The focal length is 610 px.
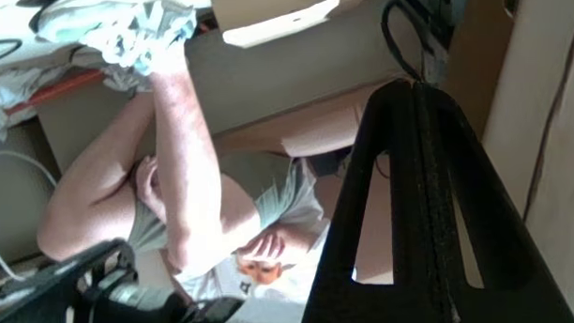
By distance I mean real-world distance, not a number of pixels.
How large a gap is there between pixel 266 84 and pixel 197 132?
35.7 cm

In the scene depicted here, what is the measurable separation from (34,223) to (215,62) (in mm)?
495

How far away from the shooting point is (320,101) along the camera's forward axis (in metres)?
1.291

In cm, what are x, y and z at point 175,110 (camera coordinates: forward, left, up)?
(95.9, 16.6, 7.9)

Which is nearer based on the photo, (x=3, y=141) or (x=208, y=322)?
(x=208, y=322)

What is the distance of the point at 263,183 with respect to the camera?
123.7cm

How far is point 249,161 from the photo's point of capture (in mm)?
1258

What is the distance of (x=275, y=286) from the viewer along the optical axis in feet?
4.444

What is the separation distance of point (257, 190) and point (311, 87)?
0.818 ft

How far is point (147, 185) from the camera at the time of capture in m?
1.201

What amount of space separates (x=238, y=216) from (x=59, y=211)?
12.87 inches

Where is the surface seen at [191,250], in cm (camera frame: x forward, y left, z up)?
(106.6, 15.6, -14.9)

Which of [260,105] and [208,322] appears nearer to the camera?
[208,322]

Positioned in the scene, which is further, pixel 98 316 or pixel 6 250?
pixel 6 250

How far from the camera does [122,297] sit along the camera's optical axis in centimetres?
60.7

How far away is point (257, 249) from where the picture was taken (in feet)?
4.213

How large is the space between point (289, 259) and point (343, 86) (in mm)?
386

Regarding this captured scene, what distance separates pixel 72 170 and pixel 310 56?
516 millimetres

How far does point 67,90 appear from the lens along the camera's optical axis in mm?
1377

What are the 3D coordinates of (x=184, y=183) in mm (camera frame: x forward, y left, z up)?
(1004, 159, -34)

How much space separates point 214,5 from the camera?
1042mm
